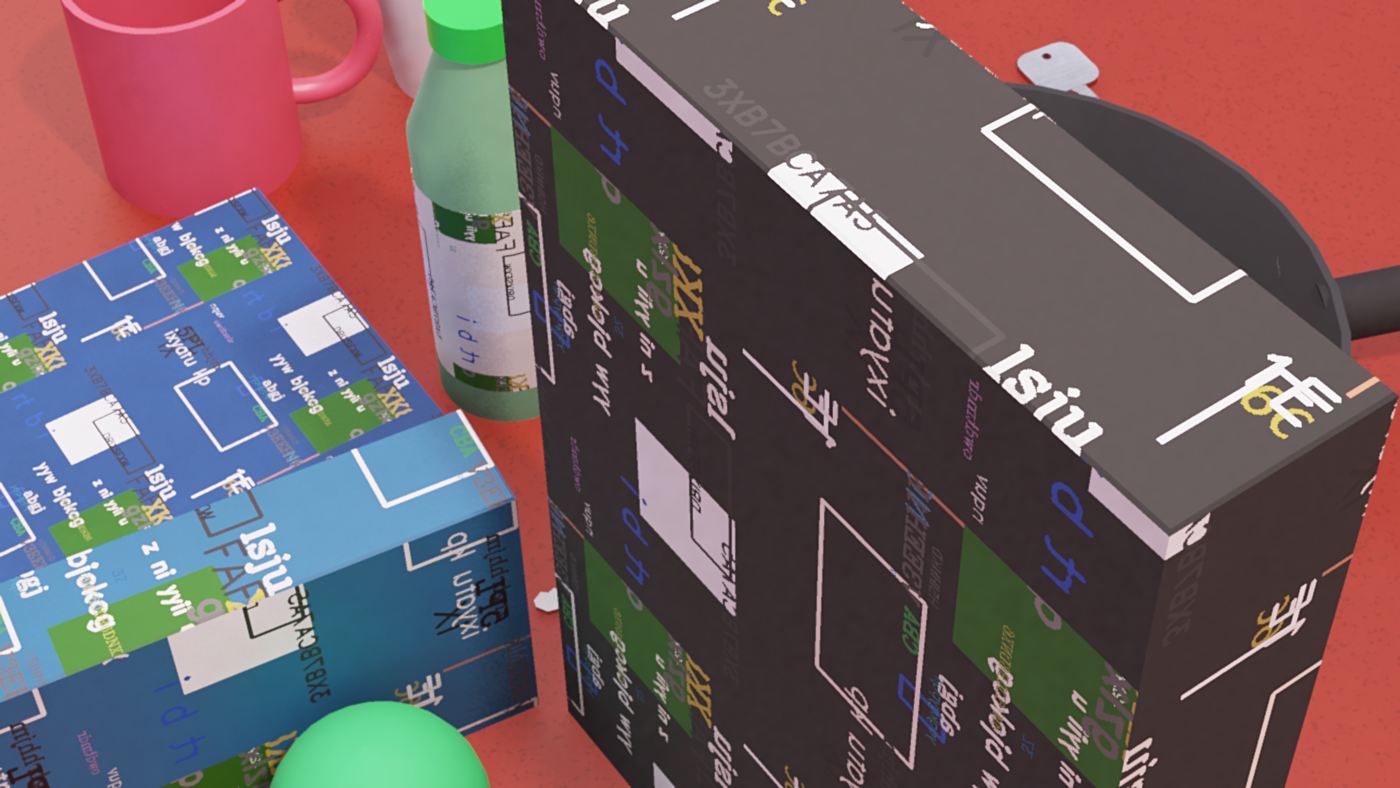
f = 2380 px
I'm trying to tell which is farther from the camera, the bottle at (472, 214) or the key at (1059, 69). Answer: The key.
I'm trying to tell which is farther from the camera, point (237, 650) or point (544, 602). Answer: Point (544, 602).
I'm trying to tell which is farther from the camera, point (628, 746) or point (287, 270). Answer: Point (287, 270).
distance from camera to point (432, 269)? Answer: Approx. 0.773 m.
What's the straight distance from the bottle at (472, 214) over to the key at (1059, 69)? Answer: Approx. 0.291 m.
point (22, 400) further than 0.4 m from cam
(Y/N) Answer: Y.
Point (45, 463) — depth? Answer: Approx. 0.770 m.
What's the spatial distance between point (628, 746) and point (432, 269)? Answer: Approx. 0.177 m.
